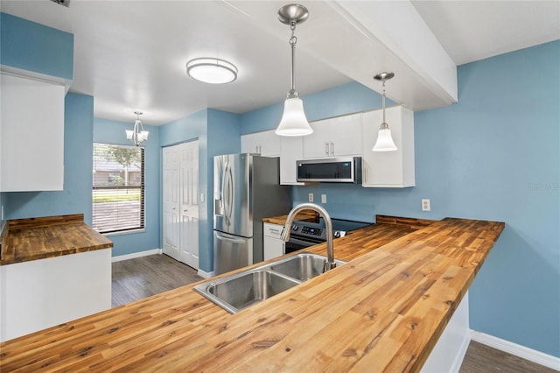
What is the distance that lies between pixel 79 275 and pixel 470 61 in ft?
12.0

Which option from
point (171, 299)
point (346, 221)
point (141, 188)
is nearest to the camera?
point (171, 299)

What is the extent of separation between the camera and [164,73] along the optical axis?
2617 millimetres

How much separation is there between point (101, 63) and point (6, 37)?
0.72 meters

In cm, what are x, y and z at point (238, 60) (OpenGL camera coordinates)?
(-38, 114, -234)

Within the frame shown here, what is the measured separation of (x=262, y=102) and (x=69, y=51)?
2174 millimetres

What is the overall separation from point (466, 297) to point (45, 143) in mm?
3343

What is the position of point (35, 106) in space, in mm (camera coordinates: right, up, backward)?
(-1853, 606, -1960)

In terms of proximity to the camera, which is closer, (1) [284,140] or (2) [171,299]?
(2) [171,299]

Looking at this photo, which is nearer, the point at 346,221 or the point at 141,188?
the point at 346,221

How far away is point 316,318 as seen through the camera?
0.77 metres

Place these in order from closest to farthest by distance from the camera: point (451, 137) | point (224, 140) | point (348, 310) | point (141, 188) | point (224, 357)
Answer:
point (224, 357) < point (348, 310) < point (451, 137) < point (224, 140) < point (141, 188)

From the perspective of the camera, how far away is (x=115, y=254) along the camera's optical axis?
454 centimetres

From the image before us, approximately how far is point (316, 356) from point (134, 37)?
235cm

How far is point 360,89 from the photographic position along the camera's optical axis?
2779 mm

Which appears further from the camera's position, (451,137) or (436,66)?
(451,137)

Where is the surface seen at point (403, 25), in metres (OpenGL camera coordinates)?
(0.72, 0.94, -1.51)

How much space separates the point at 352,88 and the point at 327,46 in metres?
1.57

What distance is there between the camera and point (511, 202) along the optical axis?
2139 mm

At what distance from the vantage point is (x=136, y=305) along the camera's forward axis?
1.04 metres

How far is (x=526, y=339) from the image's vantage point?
2078 mm

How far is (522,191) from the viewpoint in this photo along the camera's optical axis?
2088 millimetres

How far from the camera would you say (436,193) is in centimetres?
250
